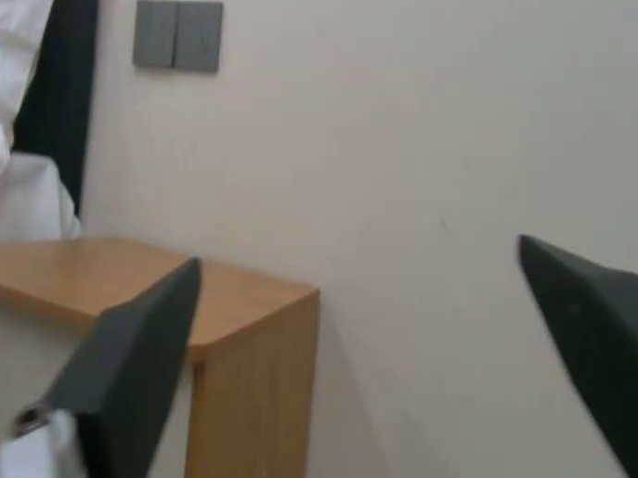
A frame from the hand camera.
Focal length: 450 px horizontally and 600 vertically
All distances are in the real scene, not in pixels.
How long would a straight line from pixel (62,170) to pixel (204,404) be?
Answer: The distance from pixel (62,170) to pixel (204,404) is 58.3 cm.
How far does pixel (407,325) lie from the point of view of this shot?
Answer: The range from the camera to pixel (407,325) is 66.3 cm.
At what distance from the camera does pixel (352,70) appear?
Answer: Pixel (352,70) is at a depth of 68.2 cm.
